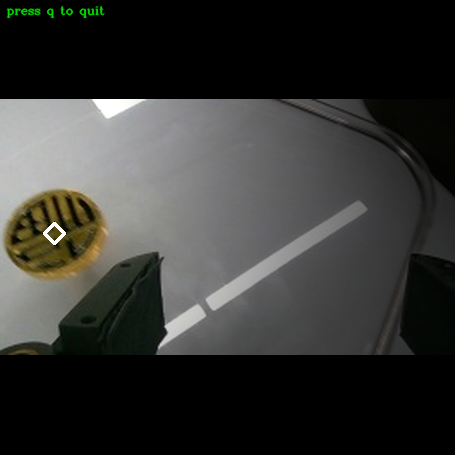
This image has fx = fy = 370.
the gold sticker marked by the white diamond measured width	33 mm
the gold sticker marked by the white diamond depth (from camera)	131 mm
